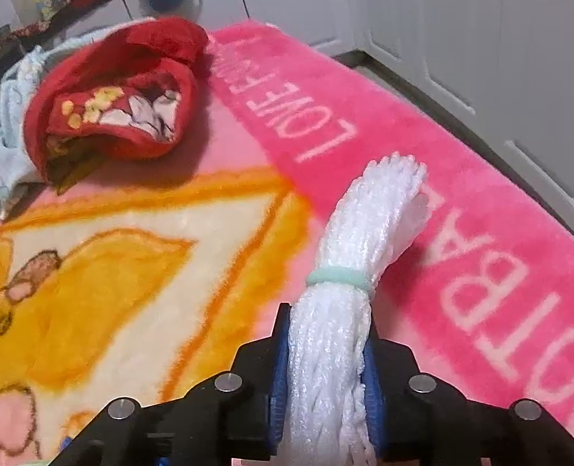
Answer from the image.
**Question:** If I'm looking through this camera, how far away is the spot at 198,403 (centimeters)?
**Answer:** 7.3 cm

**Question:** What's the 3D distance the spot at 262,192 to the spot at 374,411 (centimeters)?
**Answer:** 18.3 cm

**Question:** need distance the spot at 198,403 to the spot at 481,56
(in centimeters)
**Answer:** 91.6 cm

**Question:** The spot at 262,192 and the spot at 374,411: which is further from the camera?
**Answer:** the spot at 262,192

